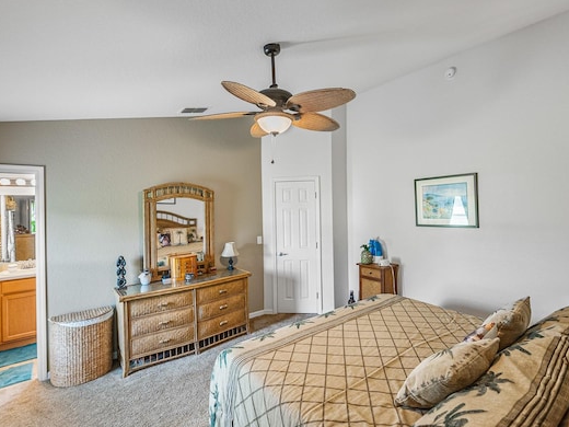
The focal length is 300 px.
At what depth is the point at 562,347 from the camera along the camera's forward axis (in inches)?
48.1

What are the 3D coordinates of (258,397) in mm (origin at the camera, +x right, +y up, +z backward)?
(-126, -920, -1464)

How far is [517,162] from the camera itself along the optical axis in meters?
2.65

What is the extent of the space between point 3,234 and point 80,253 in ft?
5.86

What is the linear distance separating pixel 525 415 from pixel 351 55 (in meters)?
2.67

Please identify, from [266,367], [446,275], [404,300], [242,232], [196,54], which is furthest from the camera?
[242,232]

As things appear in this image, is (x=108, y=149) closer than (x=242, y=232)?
Yes

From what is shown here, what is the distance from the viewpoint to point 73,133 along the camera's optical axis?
309 cm

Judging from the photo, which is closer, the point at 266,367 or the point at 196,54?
the point at 266,367

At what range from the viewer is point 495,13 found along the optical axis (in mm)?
2303

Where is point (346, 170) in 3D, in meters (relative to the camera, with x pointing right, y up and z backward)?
(0.90, 0.62, -4.36)

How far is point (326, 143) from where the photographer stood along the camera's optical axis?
430 cm

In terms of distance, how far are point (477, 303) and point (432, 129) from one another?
1873mm

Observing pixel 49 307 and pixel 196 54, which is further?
pixel 49 307

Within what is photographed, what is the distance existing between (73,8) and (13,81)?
0.97 m

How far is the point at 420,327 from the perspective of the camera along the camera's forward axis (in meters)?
2.07

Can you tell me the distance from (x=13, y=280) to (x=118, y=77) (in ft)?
9.45

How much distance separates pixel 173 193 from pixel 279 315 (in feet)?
7.36

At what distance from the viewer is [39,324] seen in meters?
2.90

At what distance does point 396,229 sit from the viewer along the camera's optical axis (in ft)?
12.0

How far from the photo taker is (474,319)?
2.23 metres

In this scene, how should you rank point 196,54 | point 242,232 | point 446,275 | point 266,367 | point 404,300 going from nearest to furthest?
point 266,367, point 196,54, point 404,300, point 446,275, point 242,232

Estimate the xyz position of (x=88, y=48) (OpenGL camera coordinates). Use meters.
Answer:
(-1.17, 0.98, -1.87)
